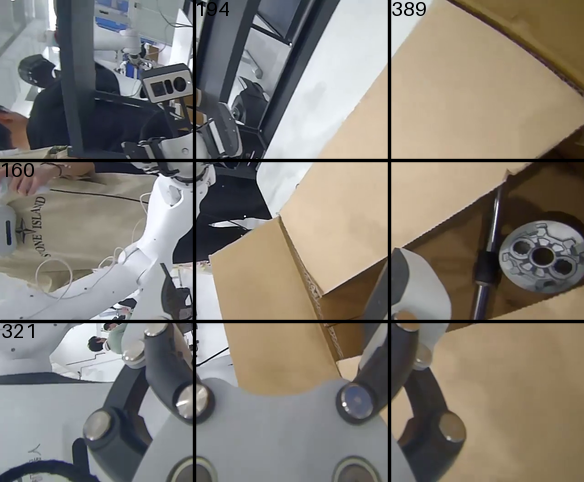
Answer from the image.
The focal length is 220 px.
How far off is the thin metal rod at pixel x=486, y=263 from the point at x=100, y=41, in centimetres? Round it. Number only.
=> 196
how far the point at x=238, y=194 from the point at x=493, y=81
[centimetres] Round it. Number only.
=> 90
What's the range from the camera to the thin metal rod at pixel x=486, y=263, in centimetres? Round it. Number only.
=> 22
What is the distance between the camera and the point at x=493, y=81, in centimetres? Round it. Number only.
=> 11
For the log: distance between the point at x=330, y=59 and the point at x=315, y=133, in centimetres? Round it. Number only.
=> 14
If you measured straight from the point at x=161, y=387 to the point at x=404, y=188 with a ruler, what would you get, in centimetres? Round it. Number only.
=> 17
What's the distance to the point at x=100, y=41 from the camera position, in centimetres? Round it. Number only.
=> 113
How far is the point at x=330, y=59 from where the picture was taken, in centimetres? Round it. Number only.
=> 40
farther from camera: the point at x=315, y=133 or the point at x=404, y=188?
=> point at x=315, y=133
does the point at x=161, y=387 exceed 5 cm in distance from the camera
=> yes
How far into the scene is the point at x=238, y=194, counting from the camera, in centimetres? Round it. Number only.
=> 95
